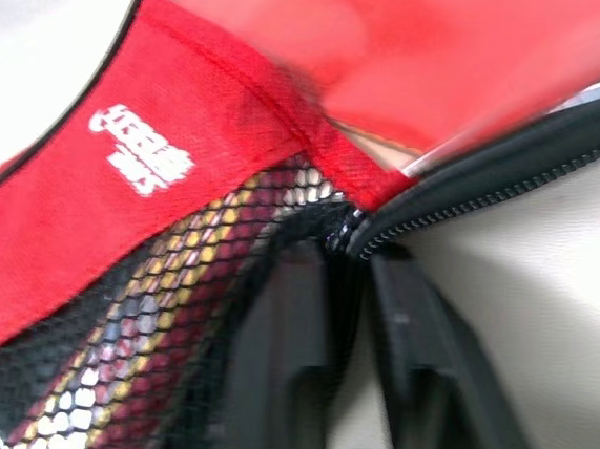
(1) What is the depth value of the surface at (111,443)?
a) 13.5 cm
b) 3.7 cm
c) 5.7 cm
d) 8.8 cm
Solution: d
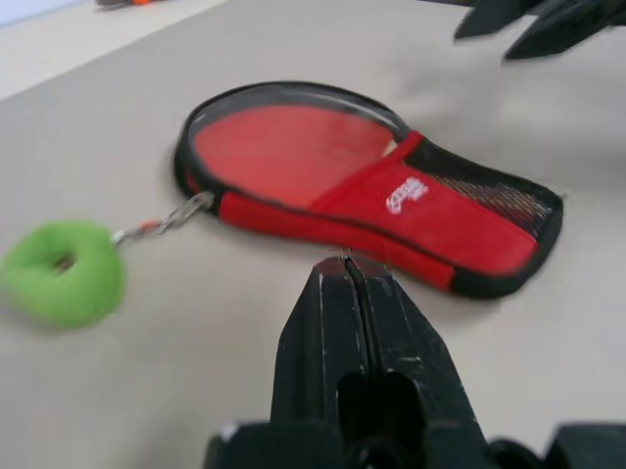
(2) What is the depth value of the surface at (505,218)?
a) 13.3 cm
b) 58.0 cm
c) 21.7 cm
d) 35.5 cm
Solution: c
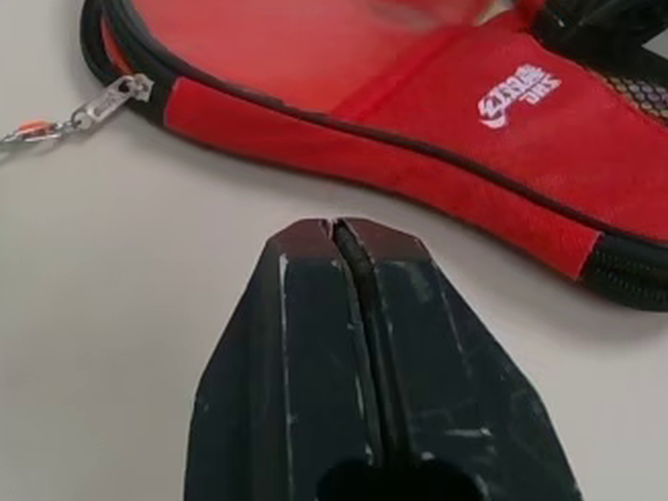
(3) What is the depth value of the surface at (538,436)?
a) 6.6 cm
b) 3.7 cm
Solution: a
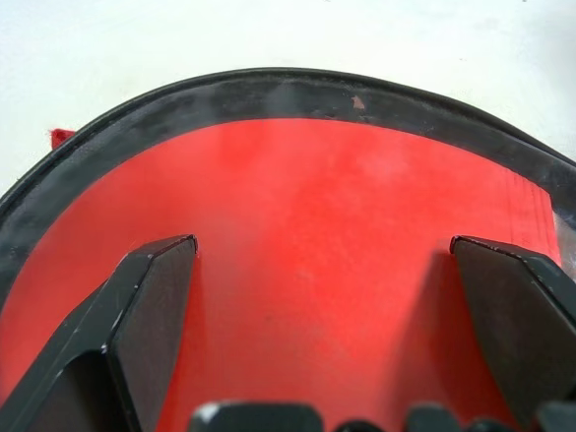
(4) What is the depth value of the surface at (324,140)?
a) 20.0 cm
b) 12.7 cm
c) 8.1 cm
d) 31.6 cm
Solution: b
